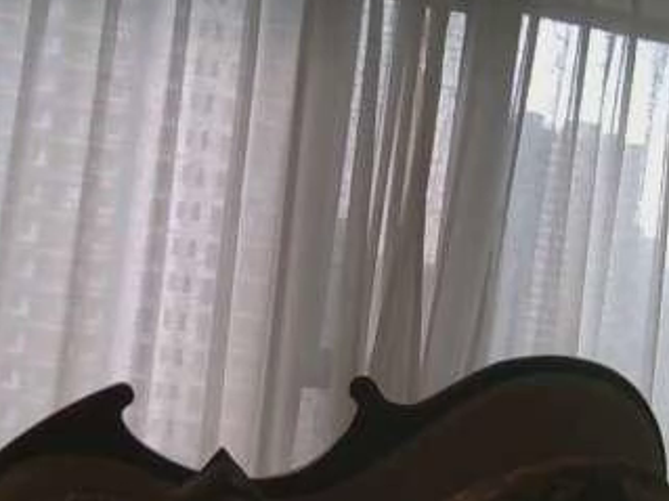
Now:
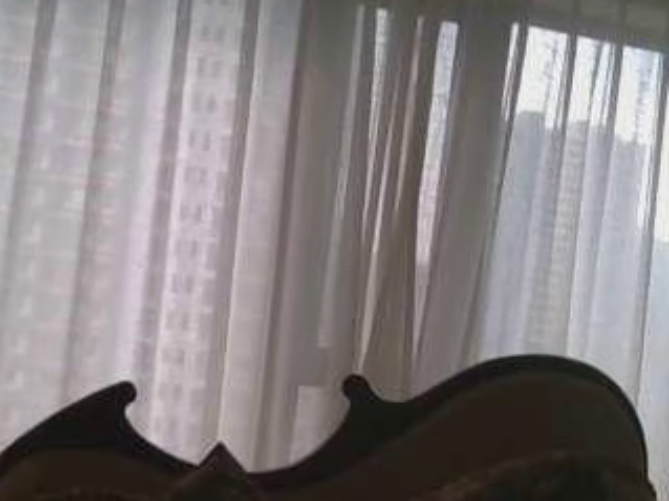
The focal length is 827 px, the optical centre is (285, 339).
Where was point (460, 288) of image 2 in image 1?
[468, 287]
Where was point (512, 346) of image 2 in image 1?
[522, 348]
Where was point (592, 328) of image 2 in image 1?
[604, 329]
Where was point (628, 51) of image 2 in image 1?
[641, 43]
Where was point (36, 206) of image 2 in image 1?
[30, 200]
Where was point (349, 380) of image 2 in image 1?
[355, 382]
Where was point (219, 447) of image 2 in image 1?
[220, 452]
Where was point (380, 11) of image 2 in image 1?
[387, 1]
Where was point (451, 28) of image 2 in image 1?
[460, 18]
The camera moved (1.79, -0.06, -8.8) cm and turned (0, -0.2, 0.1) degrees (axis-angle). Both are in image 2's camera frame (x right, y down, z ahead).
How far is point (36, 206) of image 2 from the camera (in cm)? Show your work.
In image 1: (30, 200)
Lens distortion: small
Corrected for the turn = (30, 200) rotated by (0, 0.2, -0.1) degrees = (33, 201)
Parallax in y = 201 − 206 = -5 px, too small to triangulate
Depth ≈ 240.1 cm
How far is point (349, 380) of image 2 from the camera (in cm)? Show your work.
In image 1: (355, 382)
Lens distortion: small
Corrected for the turn = (355, 382) rotated by (0, 0.2, -0.1) degrees = (358, 382)
Parallax in x = 358 − 349 = 9 px, too small to triangulate
Depth ≈ 199.6 cm
